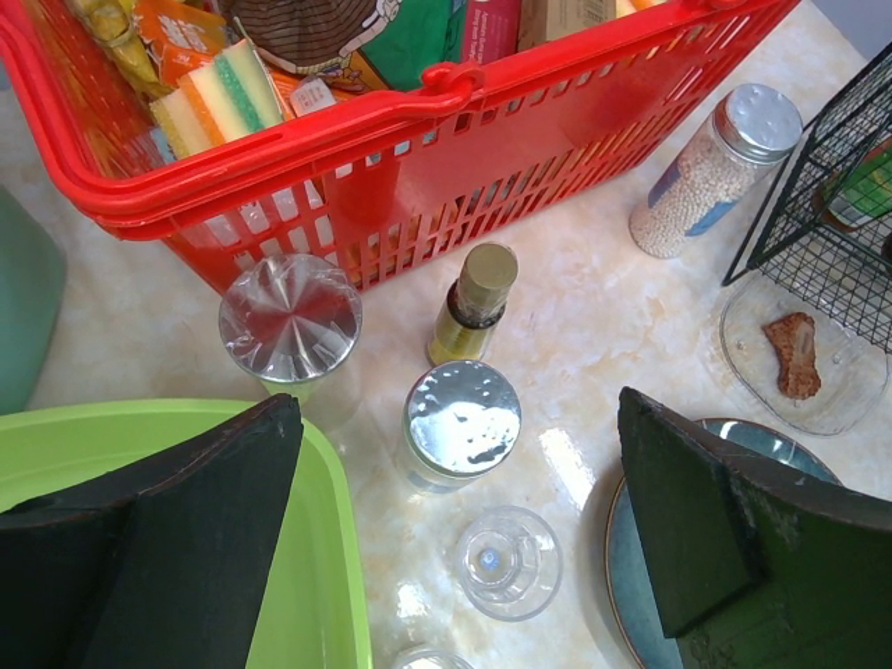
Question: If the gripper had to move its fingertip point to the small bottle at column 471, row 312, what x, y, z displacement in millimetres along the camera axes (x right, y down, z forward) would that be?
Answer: (10, -32, 168)

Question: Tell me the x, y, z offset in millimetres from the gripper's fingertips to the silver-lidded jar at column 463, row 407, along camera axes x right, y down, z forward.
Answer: (4, 16, 117)

